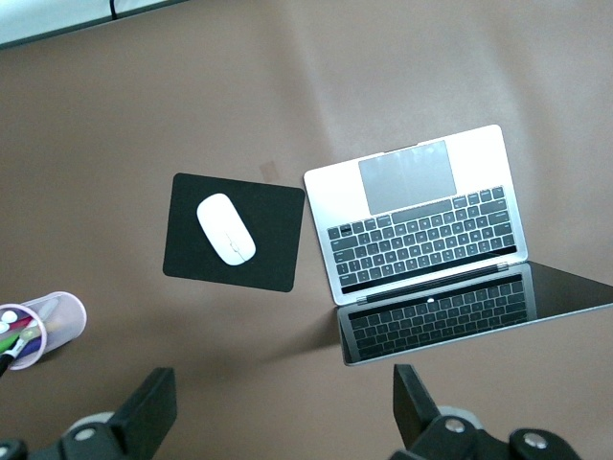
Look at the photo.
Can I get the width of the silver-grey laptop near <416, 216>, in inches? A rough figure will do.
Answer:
8
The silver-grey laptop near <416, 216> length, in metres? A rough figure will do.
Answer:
0.30
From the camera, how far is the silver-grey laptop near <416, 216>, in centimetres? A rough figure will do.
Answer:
56
